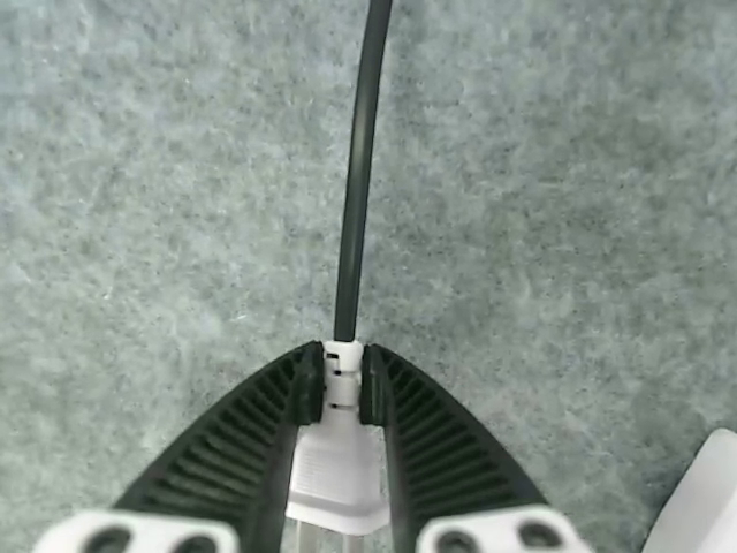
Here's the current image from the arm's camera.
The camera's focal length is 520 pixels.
Question: What distance separates point x=693, y=191 from the camera? Use millimeters. No need to be exact.
Answer: 140

Question: Depth to the white two-prong plug at x=336, y=467, please. Use millimeters. No need to be exact.
Answer: 123

Question: From the camera, how far is point x=271, y=77? Use millimeters. No need to be exact.
Answer: 134

Question: Compare point x=44, y=19 with point x=547, y=528: which one is closer to the camera?
Answer: point x=547, y=528

Question: Quick check: how far is point x=271, y=77 from point x=547, y=528? Use millimeters. No need to be exact.
Answer: 116

Question: How far does point x=17, y=148 lie from the point of view of this shot? Use millimeters. No need to be exact.
Answer: 135

Question: So is point x=230, y=313 further from the camera than 200 mm, would you say? (yes/no)
Answer: no

